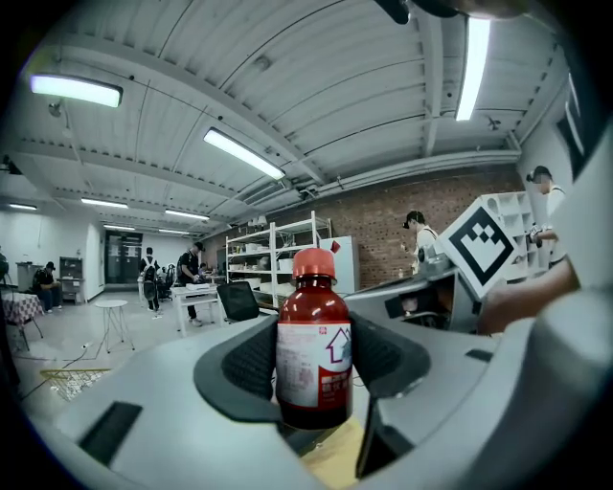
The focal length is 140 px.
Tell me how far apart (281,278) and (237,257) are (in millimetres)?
1846

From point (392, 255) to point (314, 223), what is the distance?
1415 mm

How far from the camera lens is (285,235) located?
3.26m

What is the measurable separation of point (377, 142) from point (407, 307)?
103.01 inches

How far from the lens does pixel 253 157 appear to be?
5.331ft

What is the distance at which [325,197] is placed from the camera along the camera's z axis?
9.766 feet

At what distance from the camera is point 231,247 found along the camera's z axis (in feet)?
13.74

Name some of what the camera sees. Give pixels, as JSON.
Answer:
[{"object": "bottle", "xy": [312, 348]}]

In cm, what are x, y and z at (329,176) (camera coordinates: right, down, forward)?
(46.1, -143.0, 289.1)

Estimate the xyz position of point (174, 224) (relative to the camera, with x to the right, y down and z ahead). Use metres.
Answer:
(-4.890, -0.709, 4.177)

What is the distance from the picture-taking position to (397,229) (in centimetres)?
221.5

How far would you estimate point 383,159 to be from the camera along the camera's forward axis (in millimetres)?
2292

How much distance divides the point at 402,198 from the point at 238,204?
403.9 cm

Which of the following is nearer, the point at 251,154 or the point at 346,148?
the point at 251,154

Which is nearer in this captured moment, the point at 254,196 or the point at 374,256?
the point at 374,256

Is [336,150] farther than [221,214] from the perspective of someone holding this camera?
No

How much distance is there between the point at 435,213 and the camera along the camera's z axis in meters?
1.88

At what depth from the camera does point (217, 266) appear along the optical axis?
4711mm
